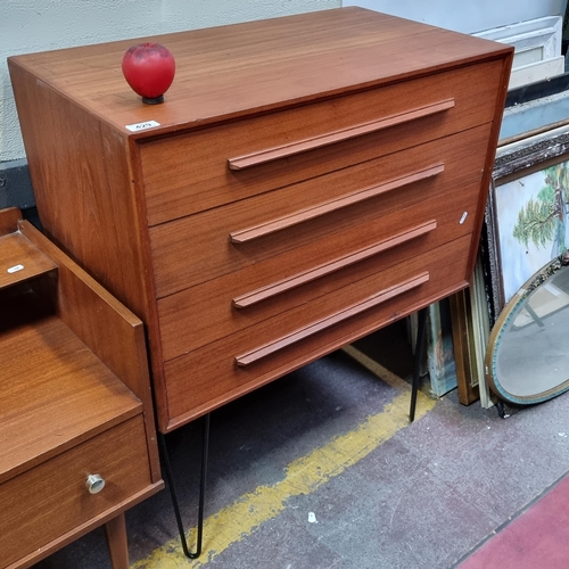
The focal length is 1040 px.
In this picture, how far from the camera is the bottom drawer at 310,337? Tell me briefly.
The camera sees the bottom drawer at 310,337 at a depth of 2.02 meters.
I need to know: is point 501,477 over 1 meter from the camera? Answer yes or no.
yes
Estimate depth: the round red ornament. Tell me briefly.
The camera is separated from the round red ornament by 1.61 meters.
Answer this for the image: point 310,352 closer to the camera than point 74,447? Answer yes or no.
no
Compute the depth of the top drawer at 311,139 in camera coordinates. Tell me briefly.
The top drawer at 311,139 lies at roughly 1.77 meters from the camera.
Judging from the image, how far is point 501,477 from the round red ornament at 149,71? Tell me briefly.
The Euclidean distance from point 501,477 to the round red ornament at 149,71 measures 1.32 meters.
